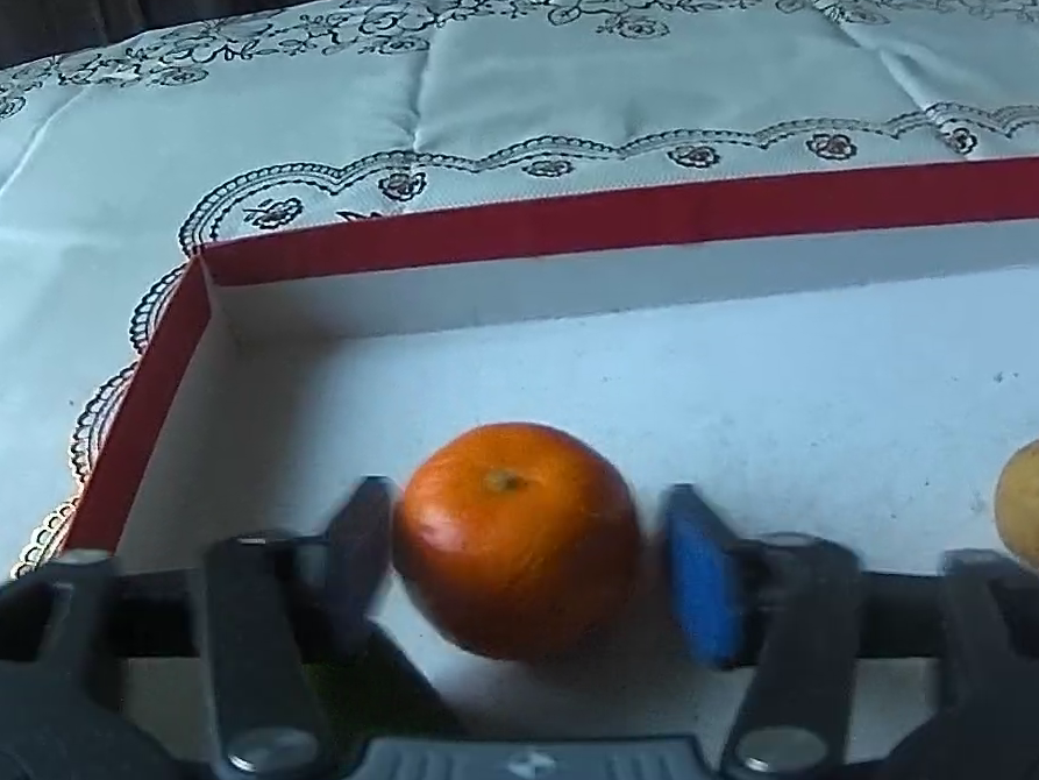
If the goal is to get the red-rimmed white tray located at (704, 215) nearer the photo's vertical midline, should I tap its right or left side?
Right.
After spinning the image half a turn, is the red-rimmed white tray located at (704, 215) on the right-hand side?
No.
